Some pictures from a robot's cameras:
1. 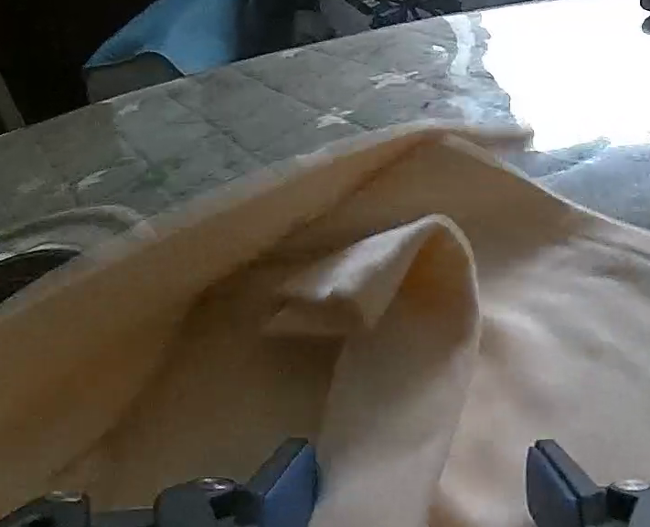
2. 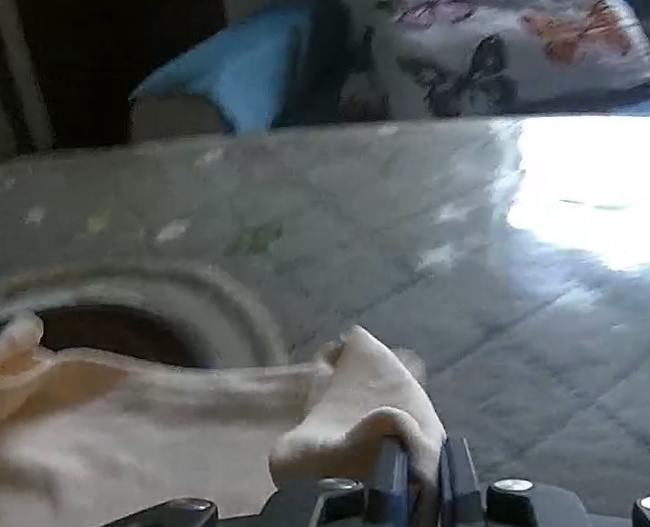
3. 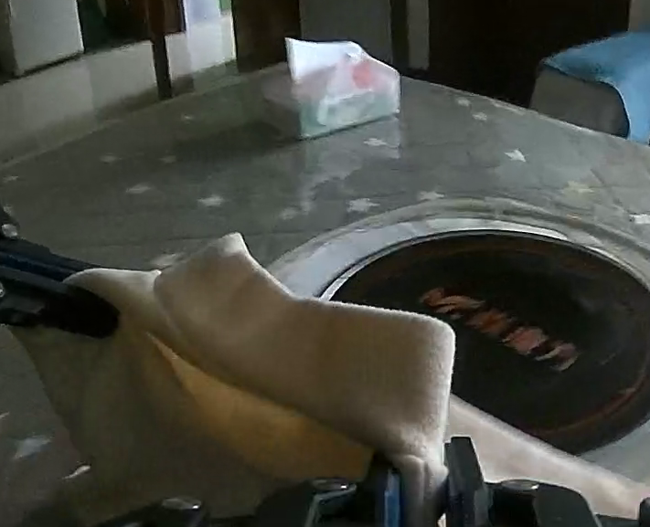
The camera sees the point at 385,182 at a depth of 600 mm.
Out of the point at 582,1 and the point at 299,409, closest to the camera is the point at 299,409.
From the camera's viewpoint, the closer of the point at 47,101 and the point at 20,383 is the point at 20,383.
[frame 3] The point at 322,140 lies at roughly 694 mm from the camera.
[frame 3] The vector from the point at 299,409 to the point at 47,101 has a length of 3970 mm.
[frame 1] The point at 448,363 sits 168 mm from the camera.
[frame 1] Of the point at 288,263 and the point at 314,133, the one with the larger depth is the point at 314,133.
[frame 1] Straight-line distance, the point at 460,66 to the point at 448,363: 275 mm.
